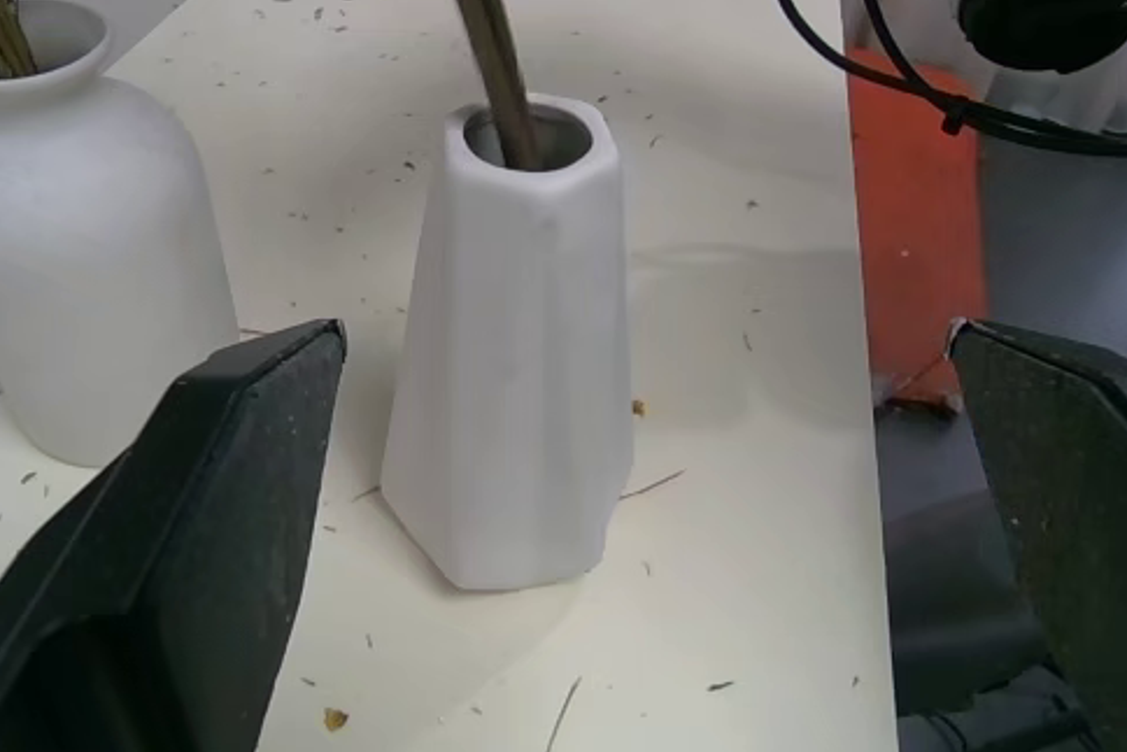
70 mm: is the faceted cone vase at (x=506, y=350) wider than that?
(a) No
(b) Yes
(a) No
What distance separates the rounded bottle vase at (x=52, y=261) from the camera?
(a) 238 mm
(b) 117 mm
(a) 238 mm
I'd like the distance from the camera to the faceted cone vase at (x=506, y=350).
(a) 116 mm
(b) 215 mm
(b) 215 mm
